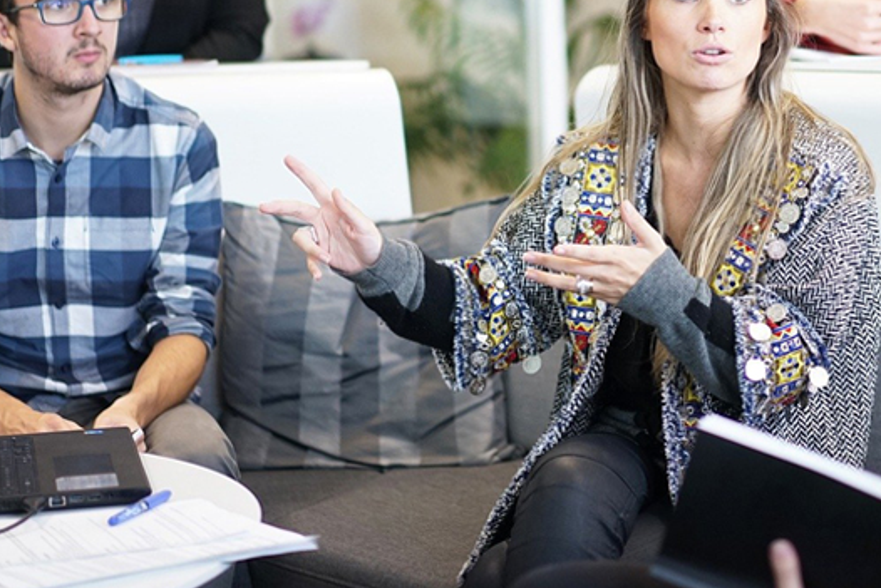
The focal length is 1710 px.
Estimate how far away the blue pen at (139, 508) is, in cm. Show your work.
Edge pixels: (107, 523), (171, 492)
Physical size across the line of sight ~ 7.0 cm
Size in the image = sqrt((171 - 107)**2 + (523 - 492)**2) = 71 px
Depth = focal length * physical size / size in the image = 1710 * 7.0 / 71 = 168.6 cm
